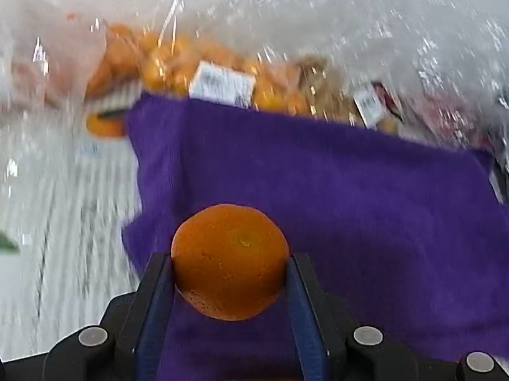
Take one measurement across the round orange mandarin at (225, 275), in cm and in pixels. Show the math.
Physical span ~ 3.8 cm
Endpoints: (217, 319), (238, 206)
Apparent span = sqrt((238 - 217)**2 + (319 - 206)**2) = 115 px
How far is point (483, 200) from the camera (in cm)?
34.2
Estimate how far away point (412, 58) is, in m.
0.398
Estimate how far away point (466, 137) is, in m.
0.396
